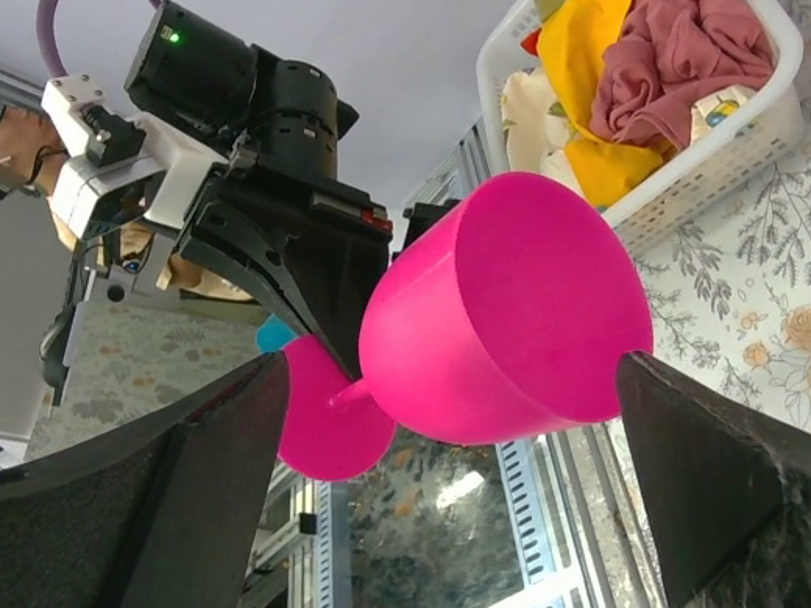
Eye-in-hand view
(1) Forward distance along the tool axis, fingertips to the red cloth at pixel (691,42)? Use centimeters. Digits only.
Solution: 32.7
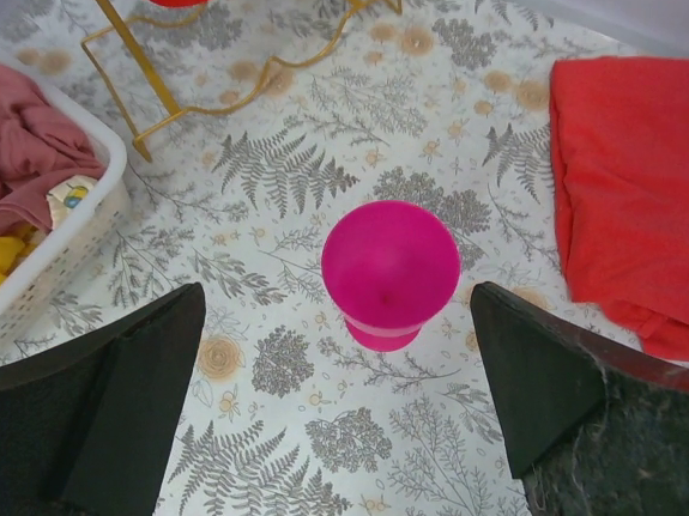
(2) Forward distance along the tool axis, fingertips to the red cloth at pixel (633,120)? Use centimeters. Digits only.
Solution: 30.3
